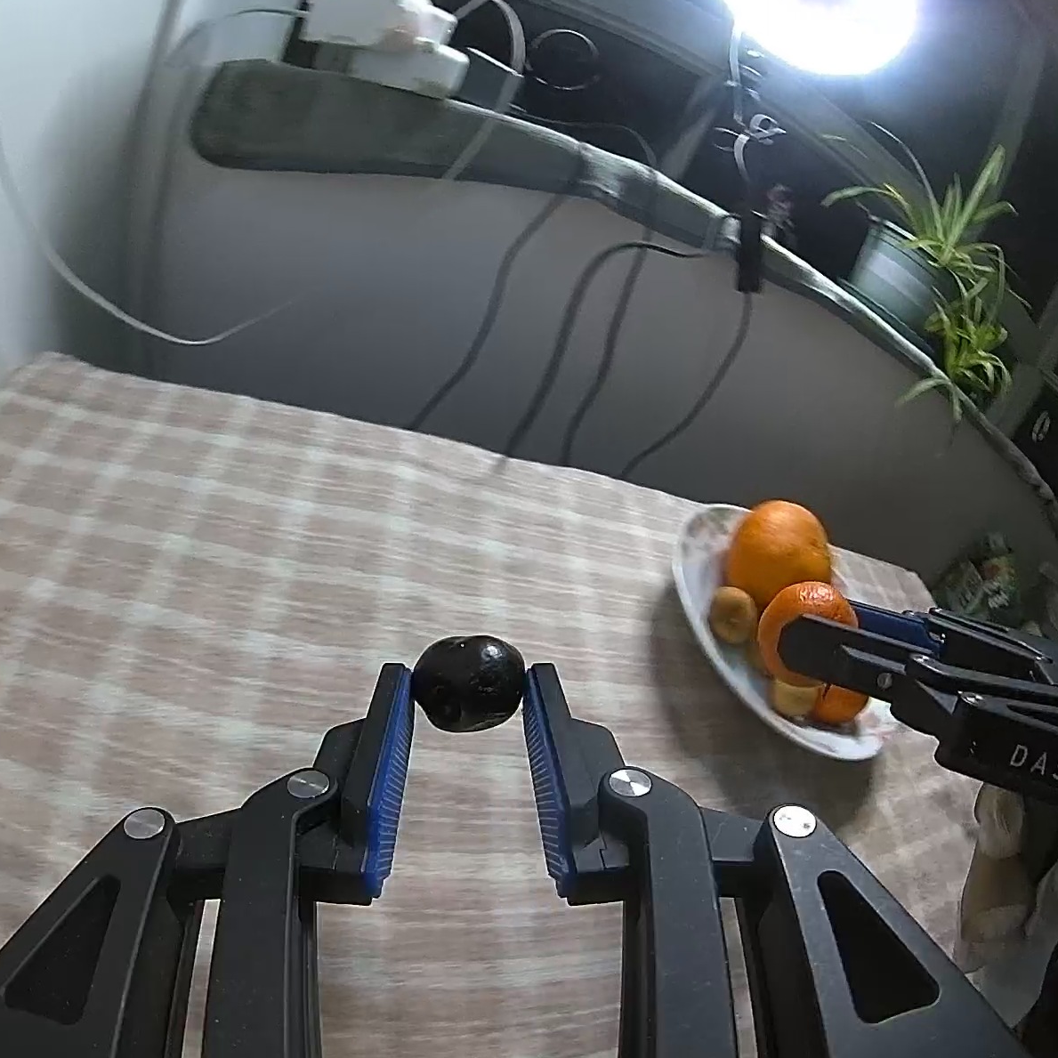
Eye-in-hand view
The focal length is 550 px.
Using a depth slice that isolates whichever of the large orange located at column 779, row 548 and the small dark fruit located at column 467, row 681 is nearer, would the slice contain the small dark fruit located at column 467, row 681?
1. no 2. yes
2. yes
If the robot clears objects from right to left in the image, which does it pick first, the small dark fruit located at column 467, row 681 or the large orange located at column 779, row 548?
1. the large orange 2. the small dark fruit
1. the large orange
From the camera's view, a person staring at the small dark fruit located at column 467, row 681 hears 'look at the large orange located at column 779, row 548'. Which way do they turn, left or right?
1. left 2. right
2. right
